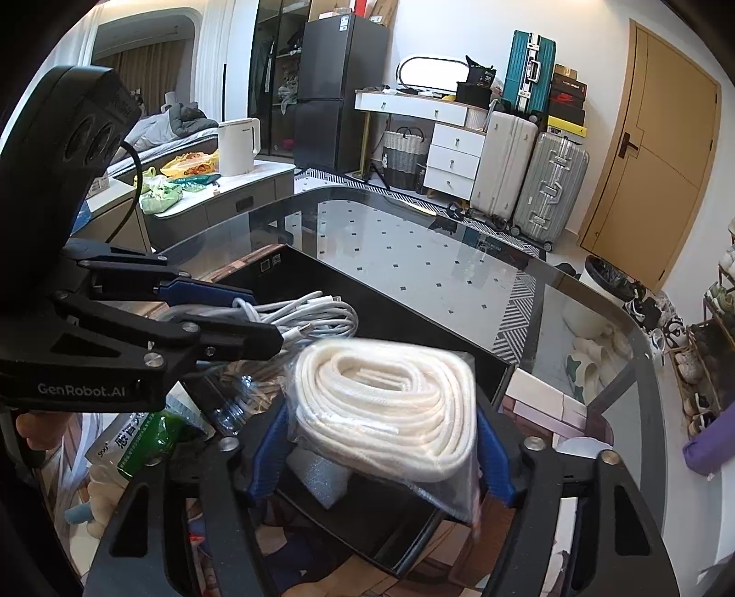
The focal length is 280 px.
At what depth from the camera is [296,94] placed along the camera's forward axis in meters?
1.816

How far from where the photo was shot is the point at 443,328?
154 mm

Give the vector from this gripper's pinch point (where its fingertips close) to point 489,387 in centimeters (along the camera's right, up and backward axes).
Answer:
(5.8, -0.2, -1.5)

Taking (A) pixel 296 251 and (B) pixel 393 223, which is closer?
(A) pixel 296 251

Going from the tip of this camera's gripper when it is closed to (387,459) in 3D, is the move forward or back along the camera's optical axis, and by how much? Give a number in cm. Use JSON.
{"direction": "back", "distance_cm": 5.0}

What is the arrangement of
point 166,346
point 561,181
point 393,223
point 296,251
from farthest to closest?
point 561,181
point 393,223
point 296,251
point 166,346

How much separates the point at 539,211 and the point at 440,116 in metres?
0.877

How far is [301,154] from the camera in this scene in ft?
7.014

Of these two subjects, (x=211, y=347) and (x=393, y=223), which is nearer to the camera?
(x=211, y=347)

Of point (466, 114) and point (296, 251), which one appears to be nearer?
point (296, 251)

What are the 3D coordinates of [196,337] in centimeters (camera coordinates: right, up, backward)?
(-7.1, -0.7, -9.1)

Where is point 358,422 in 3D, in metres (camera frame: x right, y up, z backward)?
(-0.008, -0.035, -0.090)

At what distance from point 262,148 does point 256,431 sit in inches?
123.08

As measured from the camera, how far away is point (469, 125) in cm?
141.9

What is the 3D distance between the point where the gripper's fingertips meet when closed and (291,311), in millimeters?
67

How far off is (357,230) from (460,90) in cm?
168.2

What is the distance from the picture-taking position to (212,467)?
0.061 m

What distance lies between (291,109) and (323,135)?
1.744 ft

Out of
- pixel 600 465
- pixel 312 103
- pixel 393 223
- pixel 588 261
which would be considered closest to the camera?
pixel 600 465

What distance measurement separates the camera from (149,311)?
222mm

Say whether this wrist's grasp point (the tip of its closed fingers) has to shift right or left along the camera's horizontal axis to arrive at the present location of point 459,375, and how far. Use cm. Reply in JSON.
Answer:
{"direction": "right", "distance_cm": 2.8}

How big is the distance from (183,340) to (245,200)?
0.950m

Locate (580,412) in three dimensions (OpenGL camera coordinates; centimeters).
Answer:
(18.8, -8.9, -20.6)

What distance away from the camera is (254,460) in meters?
0.068

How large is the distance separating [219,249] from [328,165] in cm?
207.7

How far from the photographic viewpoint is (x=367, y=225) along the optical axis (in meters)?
0.457

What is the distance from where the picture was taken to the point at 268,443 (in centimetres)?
7.6
